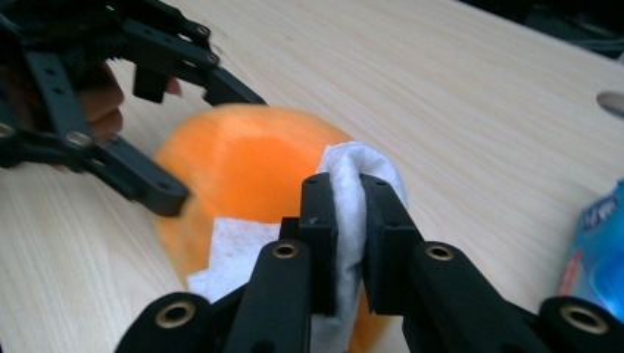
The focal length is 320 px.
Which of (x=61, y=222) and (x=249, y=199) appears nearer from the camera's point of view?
(x=249, y=199)

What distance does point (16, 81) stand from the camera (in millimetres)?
139

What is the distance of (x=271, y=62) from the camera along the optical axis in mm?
365

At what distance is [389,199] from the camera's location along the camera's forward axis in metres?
0.087

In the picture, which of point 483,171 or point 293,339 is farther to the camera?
point 483,171

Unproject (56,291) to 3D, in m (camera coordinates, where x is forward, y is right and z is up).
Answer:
(0.201, -0.162, -0.074)

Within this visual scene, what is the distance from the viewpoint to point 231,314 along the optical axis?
65mm

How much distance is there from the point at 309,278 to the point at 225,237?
0.059 meters

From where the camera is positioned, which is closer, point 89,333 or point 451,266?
point 451,266

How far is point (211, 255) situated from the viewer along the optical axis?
0.363ft

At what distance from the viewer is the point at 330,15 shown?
44.0 centimetres

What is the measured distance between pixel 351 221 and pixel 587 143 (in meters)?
0.317

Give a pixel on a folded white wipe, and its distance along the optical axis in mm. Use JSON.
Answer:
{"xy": [353, 199], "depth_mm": 90}

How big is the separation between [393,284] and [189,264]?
0.283 feet

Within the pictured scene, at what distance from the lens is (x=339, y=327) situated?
0.265 ft

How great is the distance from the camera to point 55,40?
0.143m

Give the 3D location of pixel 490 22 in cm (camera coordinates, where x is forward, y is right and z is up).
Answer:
(43.2, 24.4, 20.9)

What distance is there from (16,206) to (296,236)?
27.1cm
